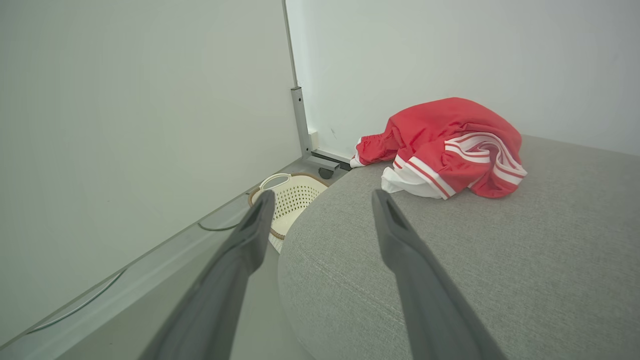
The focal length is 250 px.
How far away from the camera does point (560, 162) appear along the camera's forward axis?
1.189 ft

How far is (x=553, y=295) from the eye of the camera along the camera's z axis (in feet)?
0.716

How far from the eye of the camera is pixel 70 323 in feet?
1.837

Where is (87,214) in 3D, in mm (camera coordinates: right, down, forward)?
(-545, 55, 543)

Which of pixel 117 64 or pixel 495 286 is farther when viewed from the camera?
pixel 117 64

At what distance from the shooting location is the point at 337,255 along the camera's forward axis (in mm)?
310

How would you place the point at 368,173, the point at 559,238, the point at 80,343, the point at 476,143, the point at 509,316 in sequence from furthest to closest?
the point at 80,343, the point at 368,173, the point at 476,143, the point at 559,238, the point at 509,316

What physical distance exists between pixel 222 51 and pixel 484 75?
71.9 cm

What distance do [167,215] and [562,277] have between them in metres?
0.830

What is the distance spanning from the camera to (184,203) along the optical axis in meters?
0.725

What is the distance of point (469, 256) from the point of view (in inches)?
10.45

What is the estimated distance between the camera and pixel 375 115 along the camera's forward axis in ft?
2.928

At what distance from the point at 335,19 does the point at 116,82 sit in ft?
2.220

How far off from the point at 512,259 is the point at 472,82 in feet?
1.929

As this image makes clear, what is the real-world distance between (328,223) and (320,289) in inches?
3.92

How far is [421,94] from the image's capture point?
2.470 ft

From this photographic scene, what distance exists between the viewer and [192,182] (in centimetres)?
72.3

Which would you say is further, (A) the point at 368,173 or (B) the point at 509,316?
(A) the point at 368,173

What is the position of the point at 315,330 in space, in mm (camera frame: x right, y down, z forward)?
(-5, 159, 273)

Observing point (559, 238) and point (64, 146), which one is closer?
point (559, 238)

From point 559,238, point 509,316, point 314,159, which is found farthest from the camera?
point 314,159

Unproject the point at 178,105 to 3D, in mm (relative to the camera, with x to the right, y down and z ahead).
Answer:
(-372, -226, 626)

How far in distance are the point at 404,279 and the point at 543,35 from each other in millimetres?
757
